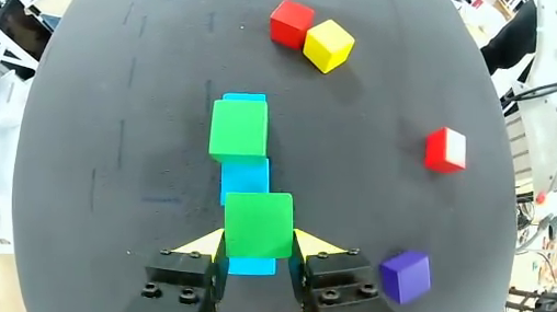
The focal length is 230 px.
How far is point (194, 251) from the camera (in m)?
0.09
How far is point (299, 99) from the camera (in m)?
0.19
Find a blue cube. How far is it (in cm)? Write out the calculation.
Location: (239, 177)
Opposite edges: (222, 184), (269, 178)
Apparent size = √((269 - 222)² + (184 - 178)²) = 47 px
Physical size ≈ 3.0 cm
Distance = focal length × physical size / apparent size = 230 × 3.0 / 47 = 14.7 cm
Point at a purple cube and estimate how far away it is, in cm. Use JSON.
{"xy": [405, 272], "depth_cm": 12.0}
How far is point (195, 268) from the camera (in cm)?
7.2
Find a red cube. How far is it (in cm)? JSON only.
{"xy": [293, 19], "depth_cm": 17.5}
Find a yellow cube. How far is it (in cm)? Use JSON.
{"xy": [329, 44], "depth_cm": 16.6}
